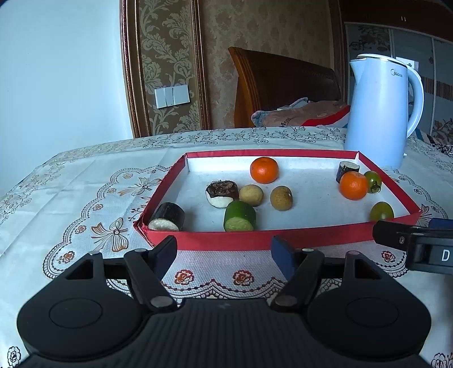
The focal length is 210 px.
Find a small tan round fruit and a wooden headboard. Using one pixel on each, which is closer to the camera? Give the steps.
Small tan round fruit: at (251, 195), depth ~ 25.7 cm
Wooden headboard: at (283, 82), depth ~ 134.5 cm
Compare the depths: 25.7 < 134.5
Closer to the camera: small tan round fruit
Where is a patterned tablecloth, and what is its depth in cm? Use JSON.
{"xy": [70, 203], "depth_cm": 29.8}
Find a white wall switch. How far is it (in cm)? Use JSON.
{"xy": [170, 96], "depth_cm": 88.7}
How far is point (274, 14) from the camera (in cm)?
122.0
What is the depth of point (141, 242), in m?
0.22
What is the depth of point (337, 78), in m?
2.18
